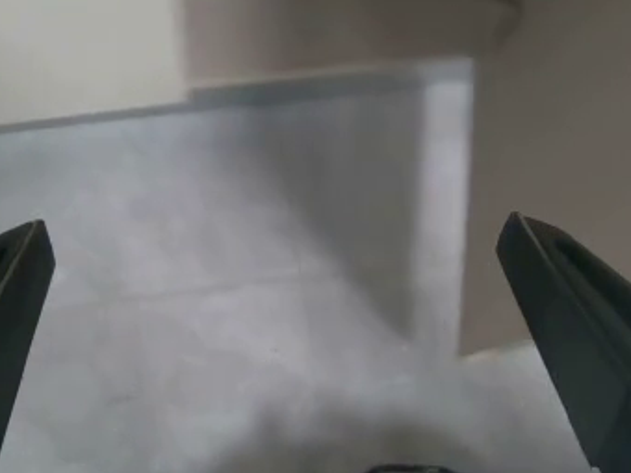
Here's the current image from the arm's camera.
- What is the distance between the camera and point [299, 212]? [inches] Number only.
= 33.8
- From the camera's point of view, is point [359, 117] or point [167, 355] farther away?
= point [359, 117]
- how far point [359, 117] from point [264, 425]
[inches] Number only.
= 18.0
- I want to know how far point [264, 425] is from the camera. [inches] Number only.
= 29.9
- the depth at point [171, 114]? [inches] Number only.
= 33.9
